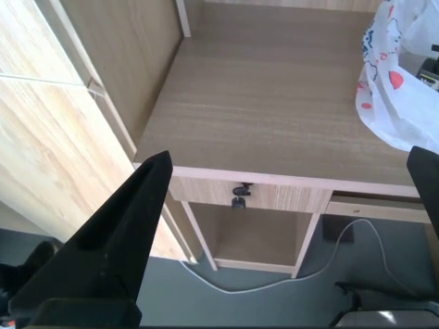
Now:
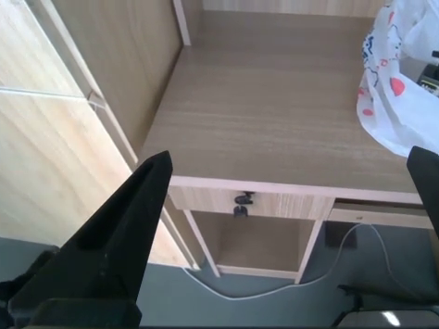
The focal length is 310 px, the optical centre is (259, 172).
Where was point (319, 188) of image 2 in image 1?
[317, 180]
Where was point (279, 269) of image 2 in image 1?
[276, 263]
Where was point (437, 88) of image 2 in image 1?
[436, 82]
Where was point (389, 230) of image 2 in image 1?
[386, 226]
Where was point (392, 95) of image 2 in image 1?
[390, 89]
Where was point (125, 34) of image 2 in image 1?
[125, 24]
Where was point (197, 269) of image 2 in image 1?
[195, 262]
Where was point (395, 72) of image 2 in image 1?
[394, 66]
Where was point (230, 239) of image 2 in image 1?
[227, 233]
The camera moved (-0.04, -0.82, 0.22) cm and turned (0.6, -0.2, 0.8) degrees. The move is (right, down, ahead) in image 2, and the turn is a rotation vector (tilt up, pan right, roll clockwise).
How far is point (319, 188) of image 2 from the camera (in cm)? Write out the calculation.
Match in image 1: (317, 180)
Lens distortion: small
Corrected for the turn = (317, 180) rotated by (-0.6, 0.2, -0.8) degrees = (318, 182)
Disparity in y = 182 - 188 = -6 px, too small to triangulate
Depth by eye: about 43.8 cm
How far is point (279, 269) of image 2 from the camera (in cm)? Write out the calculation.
Match in image 1: (276, 263)
Lens distortion: small
Corrected for the turn = (276, 263) rotated by (-0.6, 0.2, -0.8) degrees = (278, 266)
Disparity in y = 266 - 269 = -3 px, too small to triangulate
Depth by eye: about 94.4 cm
